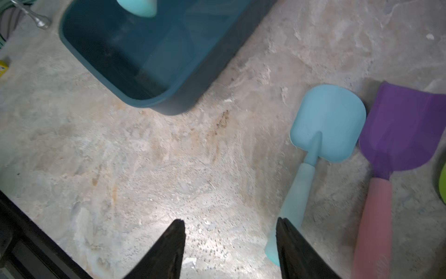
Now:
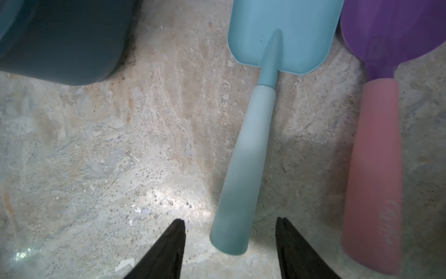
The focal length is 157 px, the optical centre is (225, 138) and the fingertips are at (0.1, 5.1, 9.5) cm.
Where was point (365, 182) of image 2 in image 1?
[367, 240]
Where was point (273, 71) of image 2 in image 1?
[315, 155]
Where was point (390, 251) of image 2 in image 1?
out of view
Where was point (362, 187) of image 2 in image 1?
[366, 243]
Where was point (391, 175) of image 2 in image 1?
[384, 239]
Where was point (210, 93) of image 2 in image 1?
[271, 157]
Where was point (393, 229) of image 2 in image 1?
[383, 273]
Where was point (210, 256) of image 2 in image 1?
[253, 270]
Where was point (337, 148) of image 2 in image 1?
[351, 214]
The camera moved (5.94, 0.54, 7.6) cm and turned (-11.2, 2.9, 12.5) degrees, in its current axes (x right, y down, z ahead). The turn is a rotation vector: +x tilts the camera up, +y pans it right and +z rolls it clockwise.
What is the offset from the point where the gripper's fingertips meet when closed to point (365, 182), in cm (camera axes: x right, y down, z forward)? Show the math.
Match in image 1: (367, 240)
Lens distortion: small, but non-square pixels can throw off triangulation
Depth ≈ 9.0 cm
Right of the camera = (x − centre x) × depth ÷ focal length = (365 − 225) × 9.0 ÷ 157 = 8.0 cm
Down from the camera = (y − centre y) × depth ÷ focal length = (182 − 138) × 9.0 ÷ 157 = 2.5 cm
From the fingertips = (right, down, depth) − fingertips = (8.0, 2.5, 9.0) − (0.1, 5.1, 9.5) = (7.9, -2.6, -0.5) cm
Would closing now pinch that exact spot? no
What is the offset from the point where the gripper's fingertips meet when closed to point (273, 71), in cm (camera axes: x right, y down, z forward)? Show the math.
Match in image 1: (315, 155)
Lens distortion: small, but non-square pixels can throw off triangulation
Depth ≈ 10.6 cm
Right of the camera ≈ 3.2 cm
Down from the camera ≈ -4.2 cm
From the fingertips = (right, down, depth) − fingertips = (3.2, -4.2, 10.6) − (0.1, 5.1, 9.5) = (3.1, -9.3, 1.1) cm
Would closing now pinch that exact spot? no
